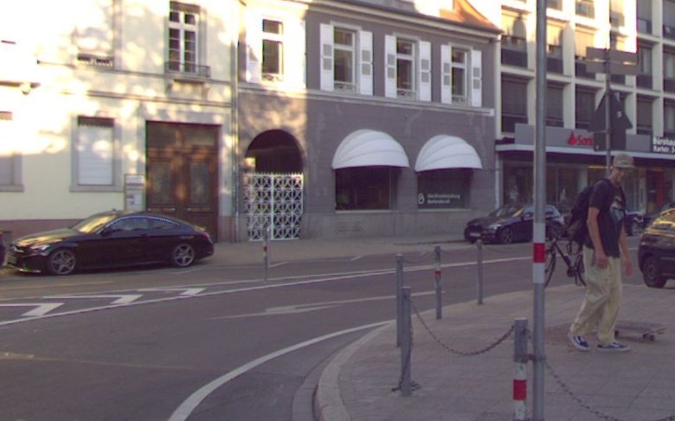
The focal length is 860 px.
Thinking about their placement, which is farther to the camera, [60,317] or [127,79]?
[127,79]

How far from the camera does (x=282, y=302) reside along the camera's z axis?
14.3 meters

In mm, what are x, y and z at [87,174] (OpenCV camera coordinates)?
(-6892, -1028, 25855)

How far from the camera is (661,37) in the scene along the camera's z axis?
4405 cm

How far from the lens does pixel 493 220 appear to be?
3006 centimetres

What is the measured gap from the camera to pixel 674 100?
4476cm

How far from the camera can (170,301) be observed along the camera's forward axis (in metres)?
14.7

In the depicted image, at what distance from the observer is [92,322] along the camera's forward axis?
40.3 feet

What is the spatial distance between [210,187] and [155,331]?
1722 centimetres

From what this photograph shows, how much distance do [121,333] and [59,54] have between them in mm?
15789

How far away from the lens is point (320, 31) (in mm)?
30401

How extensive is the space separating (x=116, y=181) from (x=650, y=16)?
30.5 m

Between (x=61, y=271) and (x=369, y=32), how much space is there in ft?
50.6

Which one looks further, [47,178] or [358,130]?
[358,130]

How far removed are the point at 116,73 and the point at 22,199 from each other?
14.1 ft

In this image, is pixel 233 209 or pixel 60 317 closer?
pixel 60 317

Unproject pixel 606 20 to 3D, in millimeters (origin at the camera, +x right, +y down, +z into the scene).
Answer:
(13223, -9142, 40904)

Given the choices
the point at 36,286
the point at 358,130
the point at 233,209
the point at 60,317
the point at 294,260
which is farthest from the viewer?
the point at 358,130

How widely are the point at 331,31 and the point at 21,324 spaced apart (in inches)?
795

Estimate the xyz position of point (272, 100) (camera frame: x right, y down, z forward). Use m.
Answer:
(-2.06, -3.56, 29.27)

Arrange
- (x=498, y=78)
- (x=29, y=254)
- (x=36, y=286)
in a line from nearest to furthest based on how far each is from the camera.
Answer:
(x=36, y=286)
(x=29, y=254)
(x=498, y=78)

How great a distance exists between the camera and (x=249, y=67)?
28689 millimetres

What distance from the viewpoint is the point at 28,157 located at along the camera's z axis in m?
24.7
